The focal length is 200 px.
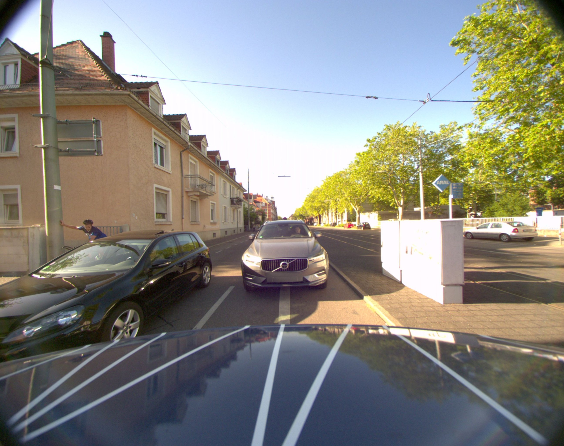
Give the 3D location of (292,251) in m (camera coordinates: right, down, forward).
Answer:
(0.22, 0.58, 4.41)

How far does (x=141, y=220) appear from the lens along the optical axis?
10021 mm

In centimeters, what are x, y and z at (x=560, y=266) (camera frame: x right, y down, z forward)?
(864, 128, 617)

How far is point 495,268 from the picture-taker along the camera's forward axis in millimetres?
6077

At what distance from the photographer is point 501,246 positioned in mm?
11936

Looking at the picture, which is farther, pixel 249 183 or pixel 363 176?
pixel 249 183

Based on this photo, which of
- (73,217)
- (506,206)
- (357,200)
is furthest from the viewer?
(357,200)

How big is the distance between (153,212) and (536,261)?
16.7m

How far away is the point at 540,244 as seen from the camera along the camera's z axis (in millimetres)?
12477

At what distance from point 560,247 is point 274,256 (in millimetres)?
17470

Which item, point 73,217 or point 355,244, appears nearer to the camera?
point 73,217

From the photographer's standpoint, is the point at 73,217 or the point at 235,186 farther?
the point at 235,186

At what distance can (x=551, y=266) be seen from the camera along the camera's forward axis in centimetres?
614

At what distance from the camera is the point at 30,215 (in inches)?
365

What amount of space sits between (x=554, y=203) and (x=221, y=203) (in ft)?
223

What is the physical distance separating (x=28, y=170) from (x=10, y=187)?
1.19m

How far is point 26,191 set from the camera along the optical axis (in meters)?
9.22

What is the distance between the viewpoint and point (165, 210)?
40.8ft

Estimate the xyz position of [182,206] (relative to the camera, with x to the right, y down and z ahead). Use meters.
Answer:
(-7.04, -1.33, 13.86)

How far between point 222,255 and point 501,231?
62.4ft

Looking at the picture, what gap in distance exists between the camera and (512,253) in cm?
868

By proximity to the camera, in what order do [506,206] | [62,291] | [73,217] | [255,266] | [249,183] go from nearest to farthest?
1. [62,291]
2. [255,266]
3. [73,217]
4. [506,206]
5. [249,183]

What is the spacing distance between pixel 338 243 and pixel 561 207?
62099mm
